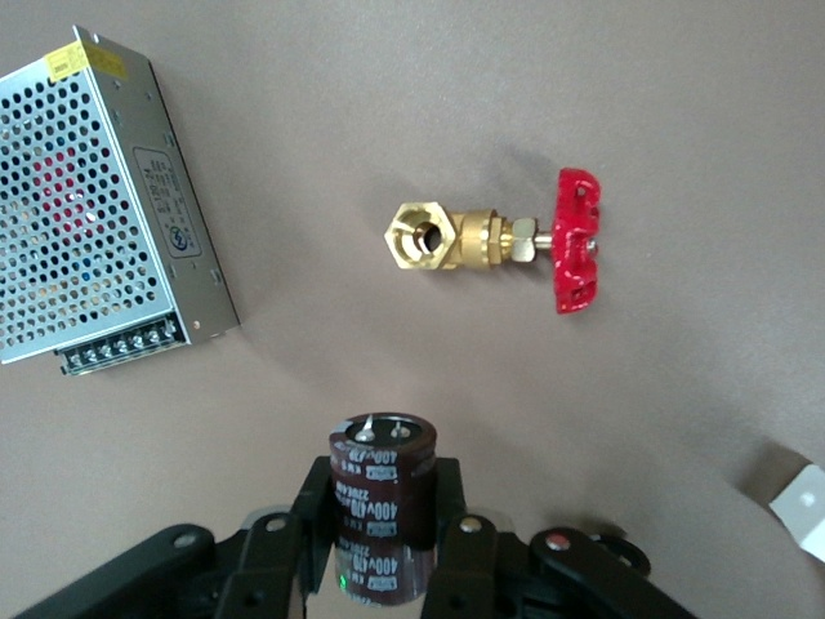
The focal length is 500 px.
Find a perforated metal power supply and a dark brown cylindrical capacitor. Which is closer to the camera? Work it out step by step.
Perforated metal power supply: pixel (112, 277), depth ≈ 20.6 cm
Dark brown cylindrical capacitor: pixel (382, 458), depth ≈ 13.0 cm
Depths: 13.0 < 20.6
Closer to the camera: dark brown cylindrical capacitor
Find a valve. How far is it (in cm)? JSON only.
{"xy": [431, 237], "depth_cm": 20.6}
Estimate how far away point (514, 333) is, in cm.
21.5
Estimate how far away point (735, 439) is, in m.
0.20
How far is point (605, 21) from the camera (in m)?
0.19
